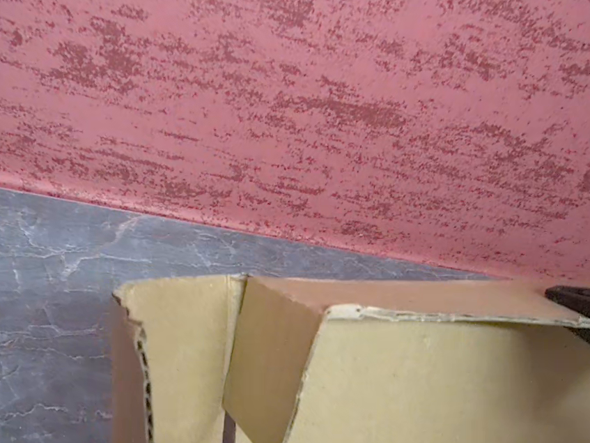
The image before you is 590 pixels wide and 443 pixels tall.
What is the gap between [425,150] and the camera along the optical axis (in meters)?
0.51

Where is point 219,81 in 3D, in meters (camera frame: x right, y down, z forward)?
(-0.068, -0.110, 0.409)

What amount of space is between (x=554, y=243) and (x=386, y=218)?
223 millimetres

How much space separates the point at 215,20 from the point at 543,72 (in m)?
0.30

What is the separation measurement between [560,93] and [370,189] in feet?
0.58

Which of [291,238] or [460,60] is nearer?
[460,60]

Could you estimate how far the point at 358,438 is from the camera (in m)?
0.19

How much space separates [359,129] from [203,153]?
0.15m

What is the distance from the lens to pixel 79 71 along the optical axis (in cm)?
36.6

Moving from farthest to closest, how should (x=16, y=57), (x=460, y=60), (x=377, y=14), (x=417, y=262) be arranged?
(x=417, y=262), (x=460, y=60), (x=377, y=14), (x=16, y=57)

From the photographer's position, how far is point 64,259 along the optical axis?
0.33m

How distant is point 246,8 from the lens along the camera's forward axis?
386 mm

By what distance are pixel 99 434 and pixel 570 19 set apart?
1.586ft

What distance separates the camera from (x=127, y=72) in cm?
38.0

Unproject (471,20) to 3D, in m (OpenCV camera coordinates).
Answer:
(0.134, -0.149, 0.453)

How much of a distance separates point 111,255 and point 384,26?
0.28 metres

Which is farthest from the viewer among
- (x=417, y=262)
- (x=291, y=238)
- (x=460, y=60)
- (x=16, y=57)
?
(x=417, y=262)

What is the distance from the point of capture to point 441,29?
448 mm

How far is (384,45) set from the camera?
440 millimetres

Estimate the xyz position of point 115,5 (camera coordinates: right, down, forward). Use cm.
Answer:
(-13.7, -15.3, 35.1)

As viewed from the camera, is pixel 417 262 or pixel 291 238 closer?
pixel 291 238

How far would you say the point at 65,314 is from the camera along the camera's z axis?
0.29m
